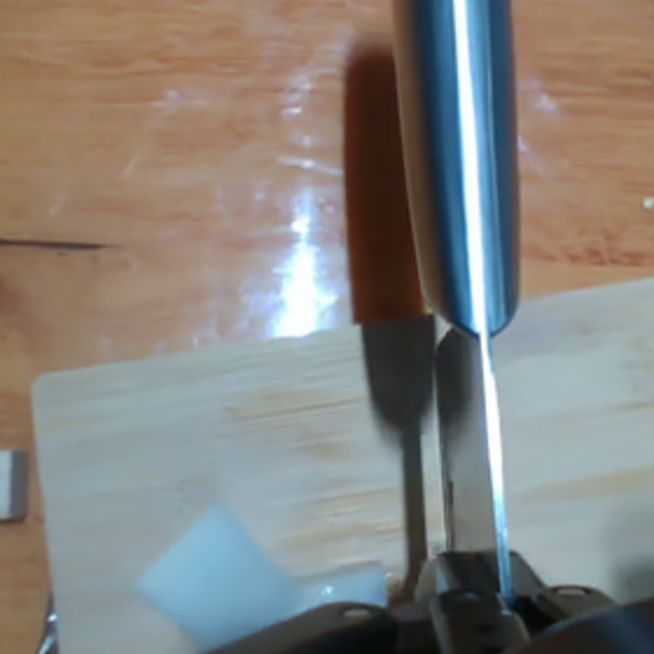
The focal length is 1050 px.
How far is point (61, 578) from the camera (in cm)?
29.5
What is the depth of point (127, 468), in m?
0.298
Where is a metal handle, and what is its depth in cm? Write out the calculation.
Position in the image: (456, 66)
Opposite edges: (403, 125), (514, 120)
Span in the image = sqrt((514 - 403)^2 + (125 - 120)^2) = 111 px
Real span ≈ 1.9 cm
Depth = focal length * real span / span in the image = 1050 * 1.9 / 111 = 18.0 cm
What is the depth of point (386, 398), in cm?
30.3
